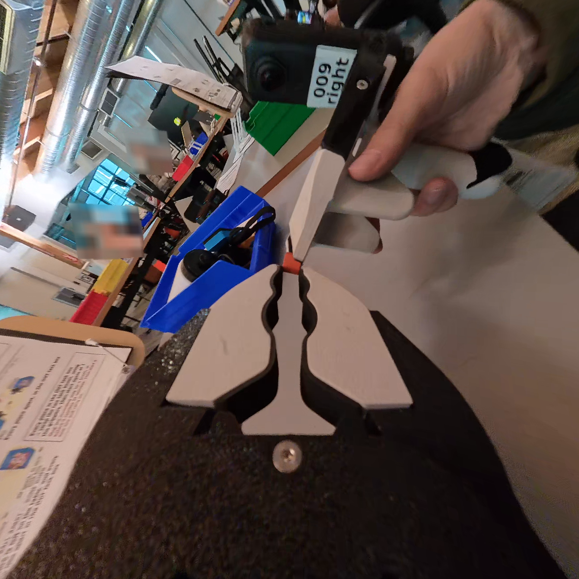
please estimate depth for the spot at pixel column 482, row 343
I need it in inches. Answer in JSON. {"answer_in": 6.9}
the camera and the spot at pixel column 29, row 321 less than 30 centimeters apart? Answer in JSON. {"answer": false}
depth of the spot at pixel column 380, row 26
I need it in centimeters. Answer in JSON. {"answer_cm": 72.5}
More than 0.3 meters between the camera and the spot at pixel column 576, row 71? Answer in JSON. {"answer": false}
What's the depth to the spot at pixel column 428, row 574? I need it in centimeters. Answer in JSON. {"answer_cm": 3.6}
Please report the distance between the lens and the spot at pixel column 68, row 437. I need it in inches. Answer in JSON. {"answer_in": 13.1}
